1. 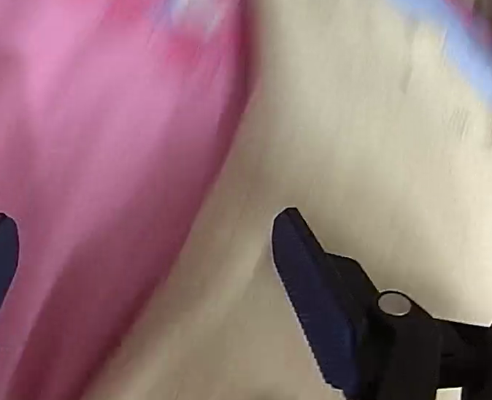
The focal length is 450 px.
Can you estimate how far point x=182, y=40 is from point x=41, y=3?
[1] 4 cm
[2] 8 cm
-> 2
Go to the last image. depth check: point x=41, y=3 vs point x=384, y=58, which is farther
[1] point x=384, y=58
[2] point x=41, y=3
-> 1
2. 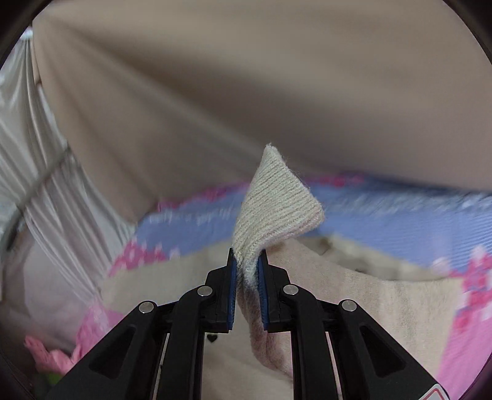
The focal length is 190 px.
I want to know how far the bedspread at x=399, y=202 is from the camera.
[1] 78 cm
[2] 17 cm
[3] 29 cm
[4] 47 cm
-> 3
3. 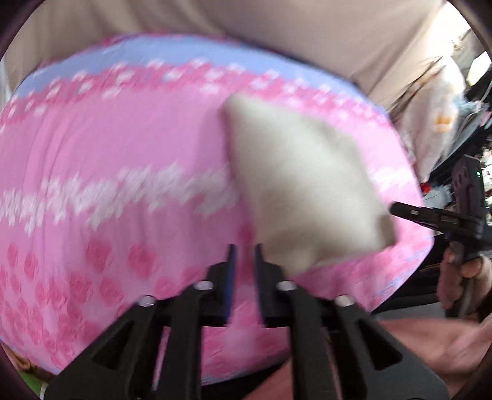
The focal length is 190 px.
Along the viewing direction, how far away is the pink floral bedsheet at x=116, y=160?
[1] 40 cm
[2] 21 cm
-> 2
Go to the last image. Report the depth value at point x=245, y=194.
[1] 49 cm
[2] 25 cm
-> 2
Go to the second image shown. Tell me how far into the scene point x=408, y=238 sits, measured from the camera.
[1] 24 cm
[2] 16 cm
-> 1
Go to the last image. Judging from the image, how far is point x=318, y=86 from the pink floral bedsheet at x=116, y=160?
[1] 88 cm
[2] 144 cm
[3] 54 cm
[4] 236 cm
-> 3
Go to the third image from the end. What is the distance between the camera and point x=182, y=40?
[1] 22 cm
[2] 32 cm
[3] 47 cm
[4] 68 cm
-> 1
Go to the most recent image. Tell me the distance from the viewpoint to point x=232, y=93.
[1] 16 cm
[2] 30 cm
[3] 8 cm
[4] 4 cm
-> 2
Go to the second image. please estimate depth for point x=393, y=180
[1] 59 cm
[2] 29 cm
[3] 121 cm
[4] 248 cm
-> 2
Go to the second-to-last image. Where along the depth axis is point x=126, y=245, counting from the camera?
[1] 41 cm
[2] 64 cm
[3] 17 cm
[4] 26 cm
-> 2
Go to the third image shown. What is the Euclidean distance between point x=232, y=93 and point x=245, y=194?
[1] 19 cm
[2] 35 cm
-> 1
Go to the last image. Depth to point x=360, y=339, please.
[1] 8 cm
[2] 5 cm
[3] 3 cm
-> 2
